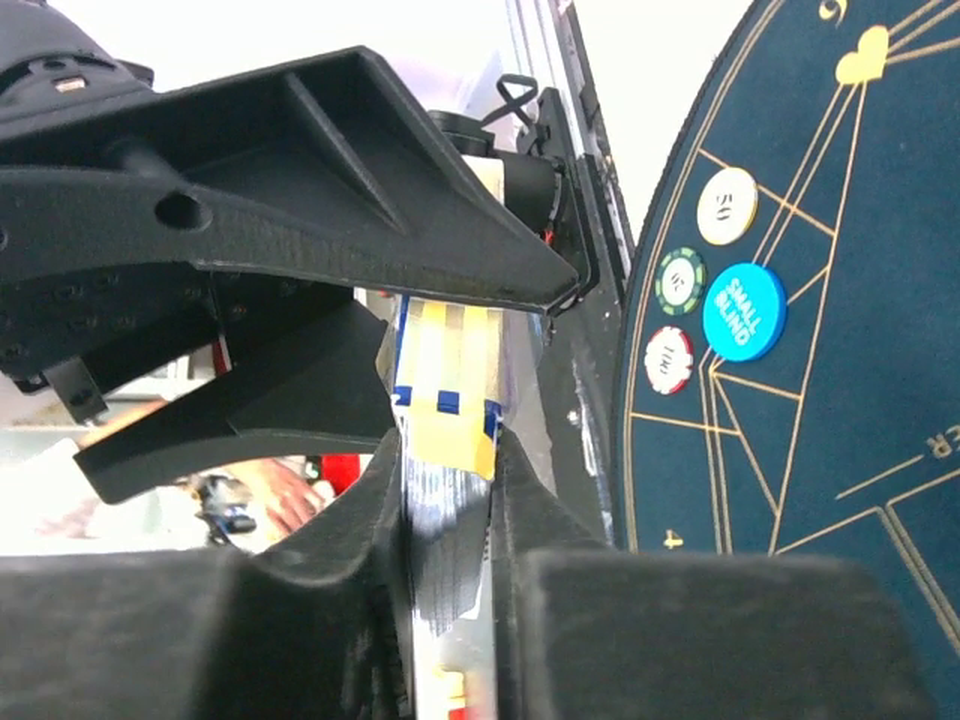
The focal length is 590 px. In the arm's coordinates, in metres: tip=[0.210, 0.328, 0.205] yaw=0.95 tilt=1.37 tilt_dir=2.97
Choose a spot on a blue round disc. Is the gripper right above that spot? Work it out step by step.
Blue round disc: at (744, 308)
Going straight down, the gripper lands at: (918, 450)
Error right in the picture ≈ -0.068 m
Error up in the picture ≈ 0.077 m
Picture right, in the arm's axes = (cos(yaw), sin(yaw)) = (cos(0.95), sin(0.95)) = (0.582, 0.813)
Picture up, in the arm's axes = (-sin(yaw), cos(yaw)) = (-0.813, 0.582)
Move = error right × picture right + error up × picture up = -0.068 × (0.582, 0.813) + 0.077 × (-0.813, 0.582) = (-0.102, -0.010) m
Target = tip + move = (0.210, 0.328) + (-0.102, -0.010) = (0.108, 0.318) m
Distance to move = √((-0.102)² + (-0.010)²) = 0.102 m
Lined up (within 0.02 m)? 0.102 ≥ 0.02, so no
